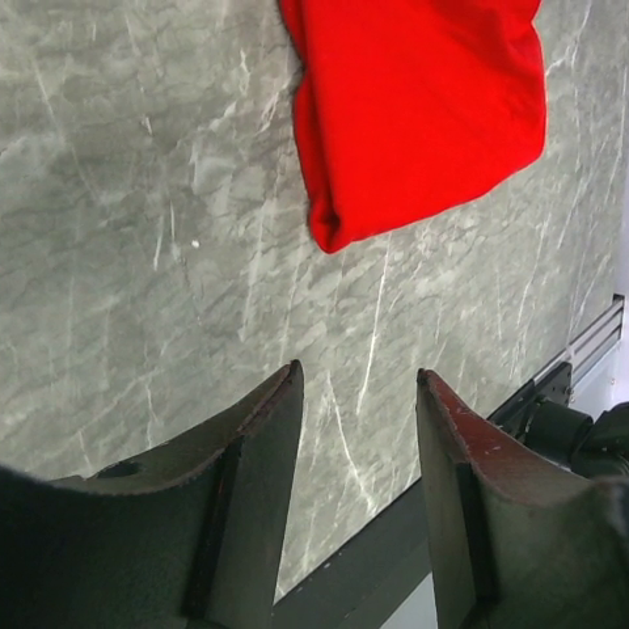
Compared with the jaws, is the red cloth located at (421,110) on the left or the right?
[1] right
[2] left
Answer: [1]
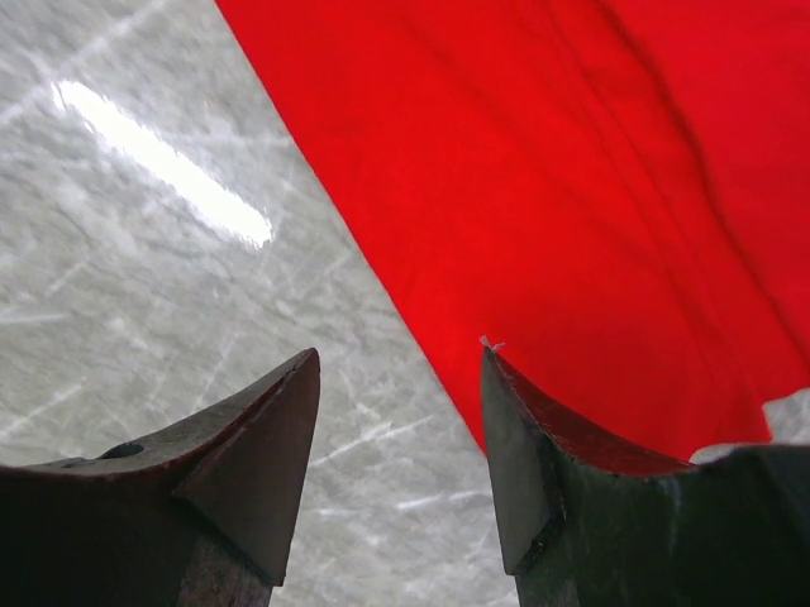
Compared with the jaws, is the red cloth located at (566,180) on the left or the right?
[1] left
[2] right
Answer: [2]
